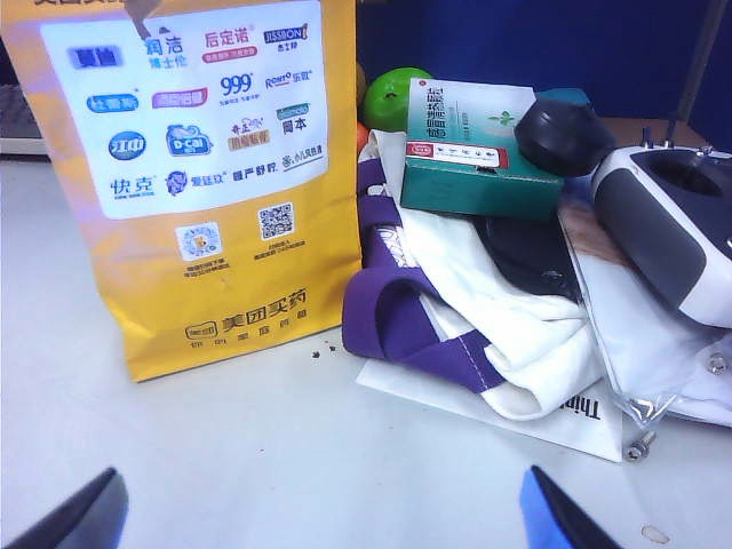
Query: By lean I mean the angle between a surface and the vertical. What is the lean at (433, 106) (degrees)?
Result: 82°
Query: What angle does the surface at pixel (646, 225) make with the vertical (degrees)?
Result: 10°
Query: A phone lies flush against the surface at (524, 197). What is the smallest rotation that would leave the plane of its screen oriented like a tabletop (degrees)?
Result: 80°
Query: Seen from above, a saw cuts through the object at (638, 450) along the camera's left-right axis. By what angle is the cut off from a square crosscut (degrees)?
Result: 57°
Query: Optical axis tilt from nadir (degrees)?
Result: 56°
